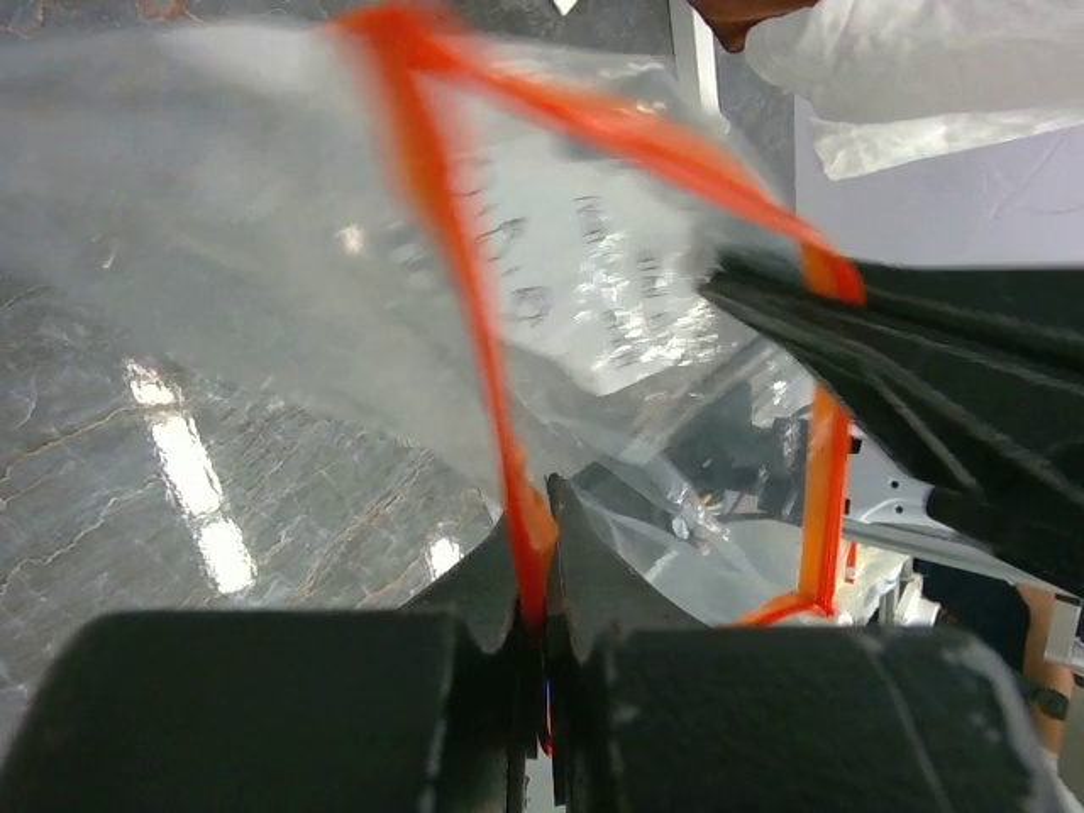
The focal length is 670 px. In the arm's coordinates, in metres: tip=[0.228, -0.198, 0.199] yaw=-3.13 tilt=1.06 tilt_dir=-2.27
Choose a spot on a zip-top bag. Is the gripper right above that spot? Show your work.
Zip-top bag: at (219, 237)
Where the gripper would land: (198, 408)
Offset right in the image ≈ 0.013 m
Offset up in the image ≈ 0.069 m
Image right, in the arm's axes = (cos(yaw), sin(yaw)) = (cos(-3.13), sin(-3.13)) = (-1.000, -0.012)
Image up, in the arm's axes = (-sin(yaw), cos(yaw)) = (0.012, -1.000)
Move = offset right × image right + offset up × image up = 0.013 × (-1.000, -0.012) + 0.069 × (0.012, -1.000) = (-0.012, -0.069) m
Target = tip + move = (0.228, -0.198) + (-0.012, -0.069) = (0.216, -0.267) m
Length of the move = √((-0.012)² + (-0.069)²) = 0.070 m
Lined up (within 0.02 m)? 0.070 ≥ 0.02, so no
